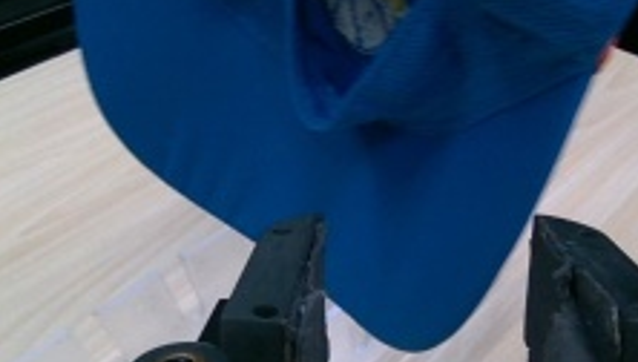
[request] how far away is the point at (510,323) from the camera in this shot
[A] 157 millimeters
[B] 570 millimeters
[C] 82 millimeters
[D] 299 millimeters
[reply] D
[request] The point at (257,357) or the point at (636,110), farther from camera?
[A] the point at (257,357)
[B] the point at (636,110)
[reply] B
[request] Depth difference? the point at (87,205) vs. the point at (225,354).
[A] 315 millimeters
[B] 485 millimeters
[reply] A
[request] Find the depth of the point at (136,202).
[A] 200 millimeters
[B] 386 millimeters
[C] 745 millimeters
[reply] B
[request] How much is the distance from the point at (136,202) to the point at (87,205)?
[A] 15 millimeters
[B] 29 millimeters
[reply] B
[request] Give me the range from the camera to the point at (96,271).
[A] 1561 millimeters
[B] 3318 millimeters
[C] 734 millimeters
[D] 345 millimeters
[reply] D
